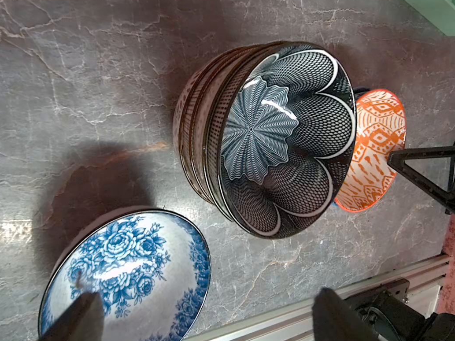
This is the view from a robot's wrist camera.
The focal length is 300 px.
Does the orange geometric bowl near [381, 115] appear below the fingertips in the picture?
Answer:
No.
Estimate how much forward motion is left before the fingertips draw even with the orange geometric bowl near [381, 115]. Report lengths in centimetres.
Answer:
About 22.3 centimeters.
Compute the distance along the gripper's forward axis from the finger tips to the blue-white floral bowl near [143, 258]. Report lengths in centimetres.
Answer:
About 11.7 centimeters.
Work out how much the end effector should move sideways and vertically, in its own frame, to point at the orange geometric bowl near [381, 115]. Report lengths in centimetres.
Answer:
18.3 centimeters right, then 3.3 centimeters down.
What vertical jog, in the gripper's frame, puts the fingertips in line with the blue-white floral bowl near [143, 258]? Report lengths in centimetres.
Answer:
11.0 centimeters down.
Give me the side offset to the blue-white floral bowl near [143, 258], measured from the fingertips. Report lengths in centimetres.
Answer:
5.2 centimeters left.
